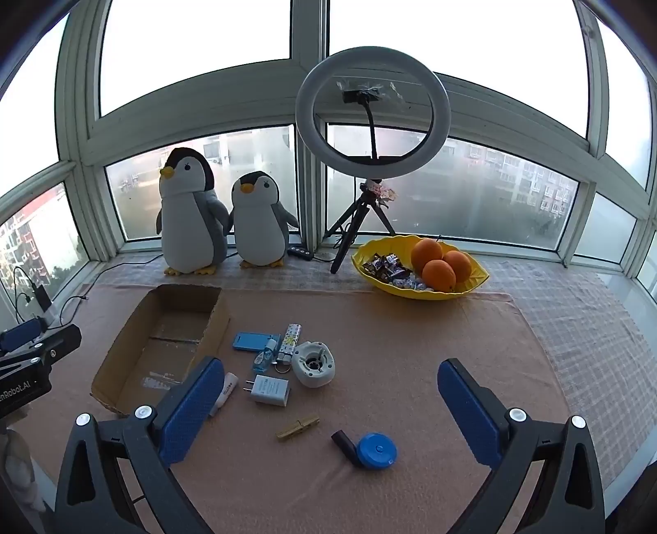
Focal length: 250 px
Prompt: I want to know how far the spot at (x=413, y=388) is from the camera. Answer in mm.
Response: 334 mm.

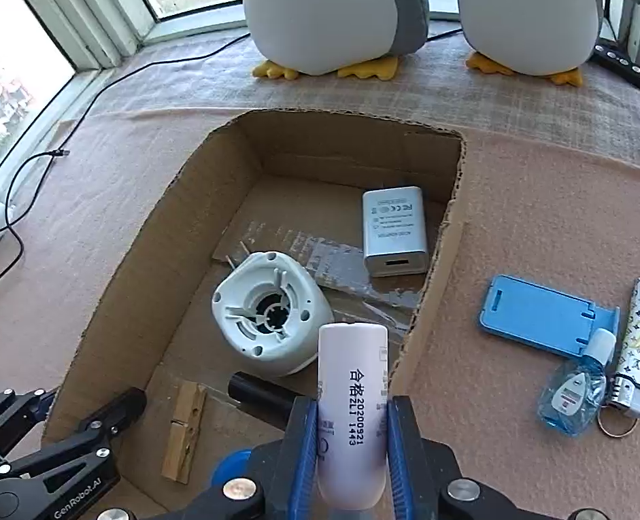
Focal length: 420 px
Prompt: I want to know how far the spot at (x=426, y=114) is from the camera. Answer in mm.
Response: 314 mm.

